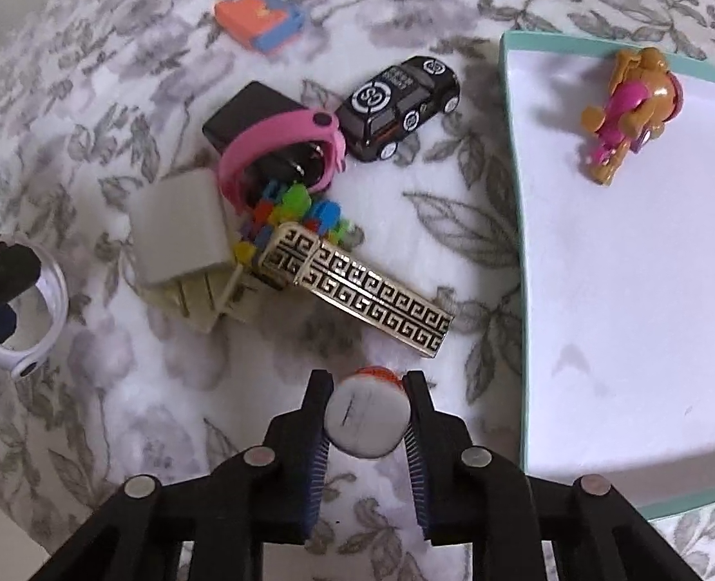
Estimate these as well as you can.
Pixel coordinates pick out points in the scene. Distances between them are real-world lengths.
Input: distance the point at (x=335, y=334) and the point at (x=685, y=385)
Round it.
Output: 18cm
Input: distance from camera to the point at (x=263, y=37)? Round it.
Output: 21cm
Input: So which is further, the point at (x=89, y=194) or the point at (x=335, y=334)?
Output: The point at (x=89, y=194)
